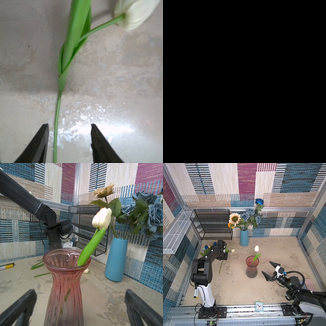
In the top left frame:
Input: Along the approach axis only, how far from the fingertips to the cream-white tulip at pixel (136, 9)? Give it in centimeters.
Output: 4.7
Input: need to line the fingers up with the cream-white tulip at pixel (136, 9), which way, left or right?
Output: right
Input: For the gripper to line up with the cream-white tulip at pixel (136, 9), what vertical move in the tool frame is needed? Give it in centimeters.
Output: up by 10.0
